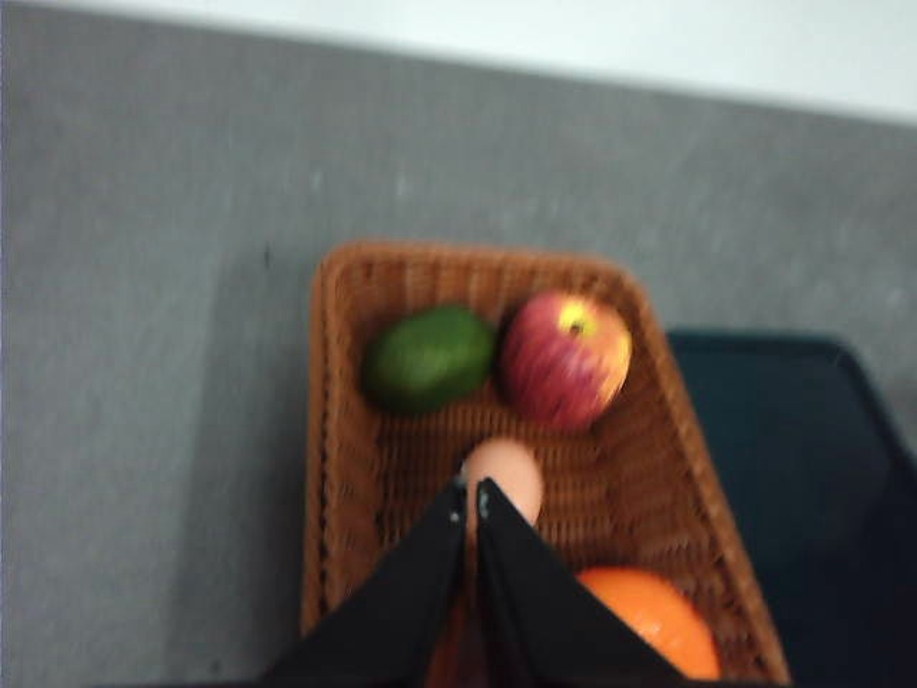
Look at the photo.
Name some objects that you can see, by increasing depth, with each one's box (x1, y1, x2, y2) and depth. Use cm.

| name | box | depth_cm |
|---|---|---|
| orange fruit | [577, 568, 721, 679] | 27.8 |
| brown egg | [461, 437, 544, 533] | 32.3 |
| red apple | [500, 291, 632, 430] | 33.4 |
| green avocado | [361, 305, 496, 414] | 33.6 |
| brown wicker basket | [302, 242, 788, 682] | 35.2 |
| dark green tray | [671, 331, 917, 685] | 41.5 |

